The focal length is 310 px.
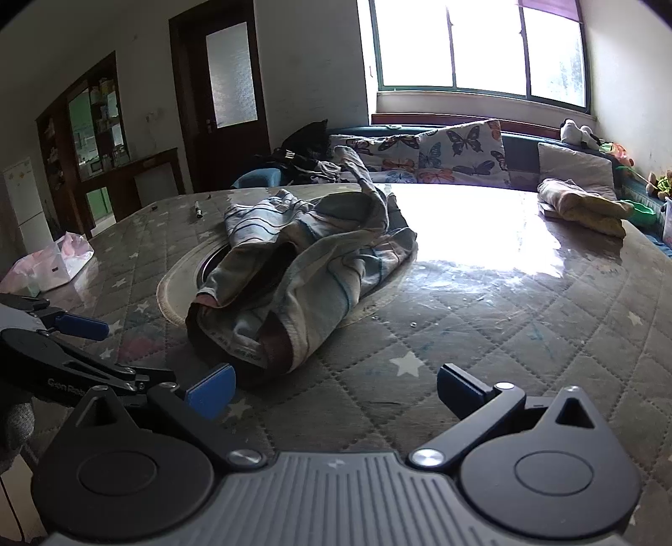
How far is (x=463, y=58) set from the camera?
2.041 meters

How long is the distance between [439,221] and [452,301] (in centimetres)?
21.6

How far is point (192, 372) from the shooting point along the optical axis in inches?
8.44

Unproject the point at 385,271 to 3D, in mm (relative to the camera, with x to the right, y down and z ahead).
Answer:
(48, -19, 299)

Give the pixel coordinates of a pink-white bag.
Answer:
(55, 261)

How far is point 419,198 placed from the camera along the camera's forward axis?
0.548 metres

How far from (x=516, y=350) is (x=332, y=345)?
0.475 feet

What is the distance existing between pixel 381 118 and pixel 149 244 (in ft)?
6.940

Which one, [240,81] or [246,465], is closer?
[246,465]

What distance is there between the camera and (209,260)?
1.222 feet

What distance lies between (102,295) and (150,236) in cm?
19.9

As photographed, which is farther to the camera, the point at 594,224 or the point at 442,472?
the point at 594,224

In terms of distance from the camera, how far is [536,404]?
77mm

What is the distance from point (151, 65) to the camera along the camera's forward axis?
5.512ft

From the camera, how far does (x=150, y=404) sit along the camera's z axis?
0.074 metres

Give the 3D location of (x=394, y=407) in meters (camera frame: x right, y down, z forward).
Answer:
(0.036, 0.072, 0.183)

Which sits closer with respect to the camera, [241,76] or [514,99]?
[241,76]

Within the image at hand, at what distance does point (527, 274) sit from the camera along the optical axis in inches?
11.93
